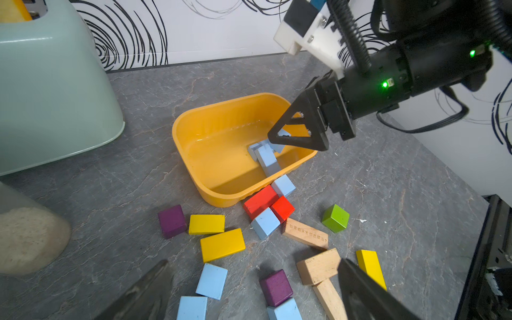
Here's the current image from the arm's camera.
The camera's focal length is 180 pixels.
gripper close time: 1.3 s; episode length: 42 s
Estimate the loose blue cube seen at (212, 281)'s real width, not how big it looks in the image. No need to be exact. Use a full sentence. Answer: The loose blue cube seen at (212, 281) has a width of 3 cm.
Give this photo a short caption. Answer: Robot gripper reaching over a container and colourful blocks
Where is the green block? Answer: The green block is on the grey surface, to the right of the yellow container.
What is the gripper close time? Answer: 1.3 s
What's the depth to the loose blue cube seen at (212, 281)? No need to be exact. Use a full sentence. Answer: The loose blue cube seen at (212, 281) is at a depth of 21 cm.
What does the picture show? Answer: A black robot gripper reaches over a yellow-orange container holding light blue blocks, with red, yellow, purple, blue, green and wooden blocks scattered on a grey surface.
